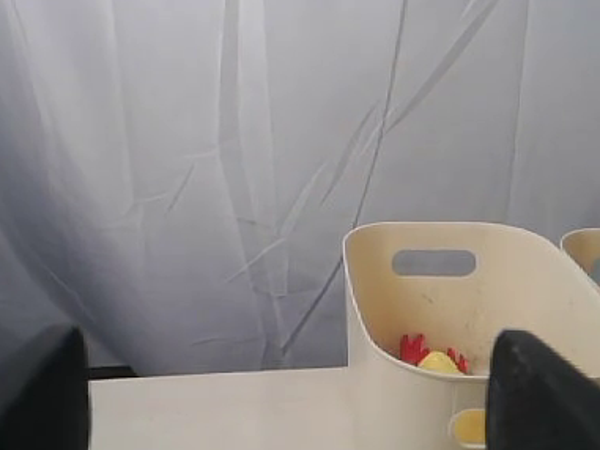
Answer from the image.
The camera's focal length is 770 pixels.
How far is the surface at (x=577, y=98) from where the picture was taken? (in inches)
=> Looks like 32.0 in.
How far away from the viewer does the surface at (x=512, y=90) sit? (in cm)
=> I'd estimate 80.3 cm.
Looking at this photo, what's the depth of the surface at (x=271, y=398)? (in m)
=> The camera is 0.697 m from the surface at (x=271, y=398).
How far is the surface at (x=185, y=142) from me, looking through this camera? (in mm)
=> Roughly 806 mm.
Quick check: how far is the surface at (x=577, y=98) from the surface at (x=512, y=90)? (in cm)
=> Approximately 7.0 cm.
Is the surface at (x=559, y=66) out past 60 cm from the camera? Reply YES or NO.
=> YES
